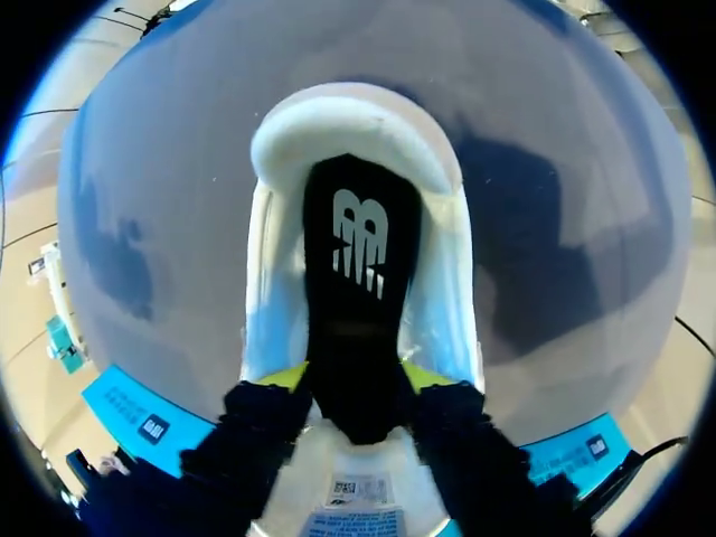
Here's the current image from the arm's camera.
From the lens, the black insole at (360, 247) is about 11.9 cm away.
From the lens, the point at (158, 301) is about 20.8 cm away.
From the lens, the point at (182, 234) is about 17.8 cm away.
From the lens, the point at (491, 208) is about 14.5 cm away.
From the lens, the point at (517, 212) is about 14.3 cm away.
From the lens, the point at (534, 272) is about 15.4 cm away.
